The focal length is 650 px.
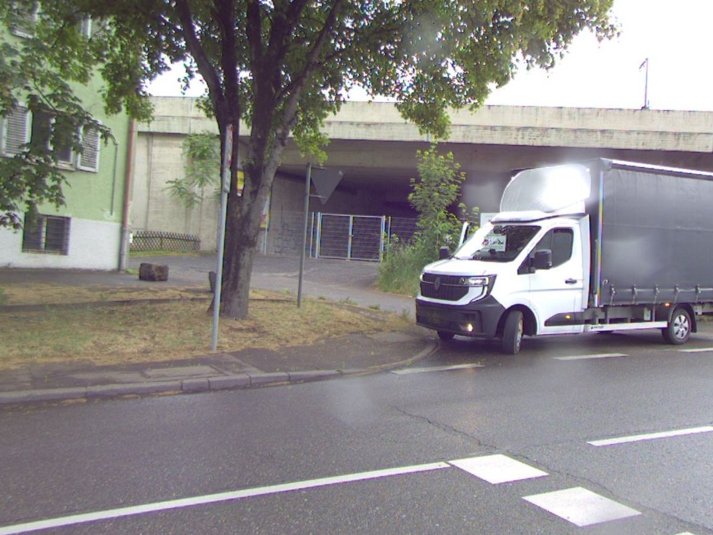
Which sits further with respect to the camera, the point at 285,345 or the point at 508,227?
the point at 508,227

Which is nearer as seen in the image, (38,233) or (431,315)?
(431,315)

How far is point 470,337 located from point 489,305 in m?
1.26

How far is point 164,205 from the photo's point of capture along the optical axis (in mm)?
32517

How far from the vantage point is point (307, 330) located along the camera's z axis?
36.1 feet

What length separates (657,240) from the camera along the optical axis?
12134mm

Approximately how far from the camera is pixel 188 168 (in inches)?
1272

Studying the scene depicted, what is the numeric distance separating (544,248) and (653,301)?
392 centimetres

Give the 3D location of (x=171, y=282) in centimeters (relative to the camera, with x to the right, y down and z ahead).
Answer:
(-422, 32, 1503)

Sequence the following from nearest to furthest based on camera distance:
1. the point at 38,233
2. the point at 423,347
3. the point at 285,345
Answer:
the point at 285,345 < the point at 423,347 < the point at 38,233

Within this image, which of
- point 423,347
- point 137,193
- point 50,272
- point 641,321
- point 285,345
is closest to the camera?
point 285,345

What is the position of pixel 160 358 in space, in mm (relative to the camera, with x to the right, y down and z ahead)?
(-2561, 1139, 8586)

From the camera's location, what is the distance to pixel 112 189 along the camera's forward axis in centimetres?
1804

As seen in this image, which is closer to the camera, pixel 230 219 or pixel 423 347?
pixel 423 347

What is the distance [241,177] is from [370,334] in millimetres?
3339

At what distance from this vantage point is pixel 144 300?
38.7 feet

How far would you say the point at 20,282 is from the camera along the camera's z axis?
13.2 metres

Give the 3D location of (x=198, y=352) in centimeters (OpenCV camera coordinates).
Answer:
(-221, 114, 920)

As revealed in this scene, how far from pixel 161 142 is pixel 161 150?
422mm

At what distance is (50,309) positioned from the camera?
10726mm

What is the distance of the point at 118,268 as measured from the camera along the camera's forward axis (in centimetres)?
1823

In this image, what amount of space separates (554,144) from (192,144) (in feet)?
56.8

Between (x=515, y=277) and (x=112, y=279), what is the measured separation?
9.07 metres
